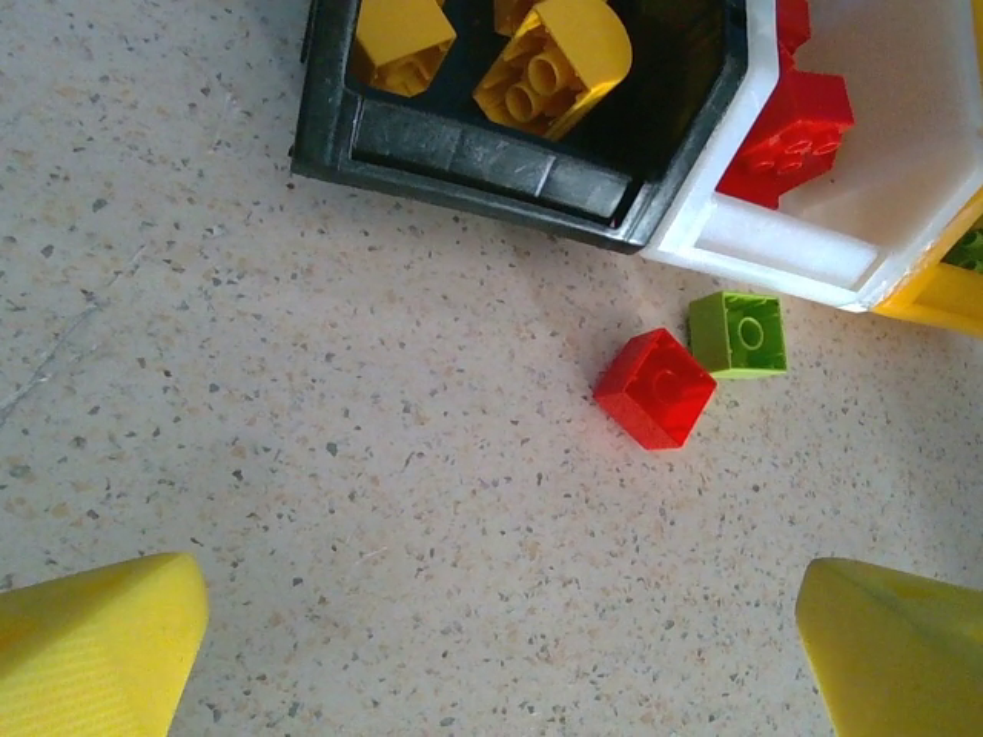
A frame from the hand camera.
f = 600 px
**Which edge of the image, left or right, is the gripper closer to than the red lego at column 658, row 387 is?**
left

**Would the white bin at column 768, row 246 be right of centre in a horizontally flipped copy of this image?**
no

